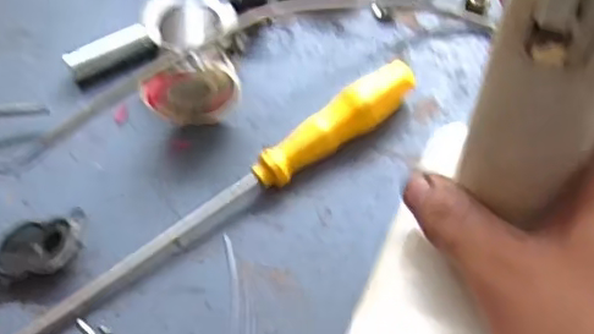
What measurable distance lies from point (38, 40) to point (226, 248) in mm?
207

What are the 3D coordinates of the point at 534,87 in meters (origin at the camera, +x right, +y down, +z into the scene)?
(0.081, -0.027, 0.238)

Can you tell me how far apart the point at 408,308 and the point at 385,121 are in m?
0.136

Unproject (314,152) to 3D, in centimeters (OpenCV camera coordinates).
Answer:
(0.9, -0.8, 37.4)

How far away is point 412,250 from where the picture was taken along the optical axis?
30.6 centimetres

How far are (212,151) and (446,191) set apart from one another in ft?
0.515

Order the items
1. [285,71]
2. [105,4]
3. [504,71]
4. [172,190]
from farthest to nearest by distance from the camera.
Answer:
[105,4] > [285,71] > [172,190] > [504,71]

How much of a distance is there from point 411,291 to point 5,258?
0.686 feet

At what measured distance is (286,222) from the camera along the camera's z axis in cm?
36.7

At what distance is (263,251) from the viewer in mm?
358

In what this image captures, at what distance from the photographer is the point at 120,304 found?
0.351 m

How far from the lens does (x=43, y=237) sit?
1.180ft

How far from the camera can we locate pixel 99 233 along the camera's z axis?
1.215ft

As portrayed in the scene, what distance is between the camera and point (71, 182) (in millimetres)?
390

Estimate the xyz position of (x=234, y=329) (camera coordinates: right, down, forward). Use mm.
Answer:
(-30, 78, 340)

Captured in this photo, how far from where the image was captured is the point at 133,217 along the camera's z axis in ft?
1.231

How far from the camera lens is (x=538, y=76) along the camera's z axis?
0.235 m

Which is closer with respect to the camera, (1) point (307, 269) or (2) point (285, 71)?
(1) point (307, 269)

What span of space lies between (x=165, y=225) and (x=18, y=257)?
0.075 metres

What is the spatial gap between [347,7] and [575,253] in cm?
25.2

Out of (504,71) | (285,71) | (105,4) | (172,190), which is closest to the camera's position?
(504,71)

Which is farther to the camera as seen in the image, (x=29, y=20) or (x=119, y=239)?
(x=29, y=20)

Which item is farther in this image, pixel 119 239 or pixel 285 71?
pixel 285 71
